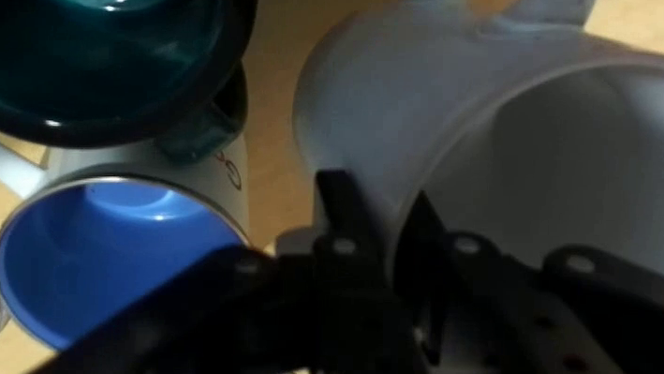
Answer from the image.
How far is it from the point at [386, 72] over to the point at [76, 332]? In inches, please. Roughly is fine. Roughly 7 in in a straight line.
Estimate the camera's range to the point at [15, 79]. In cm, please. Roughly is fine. About 19 cm from the camera.
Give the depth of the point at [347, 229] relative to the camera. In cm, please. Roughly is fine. The camera is 14 cm from the point at [347, 229].
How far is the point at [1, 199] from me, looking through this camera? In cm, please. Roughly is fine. I'd estimate 31 cm.
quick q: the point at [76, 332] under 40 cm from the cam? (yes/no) yes
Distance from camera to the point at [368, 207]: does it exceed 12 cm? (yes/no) yes
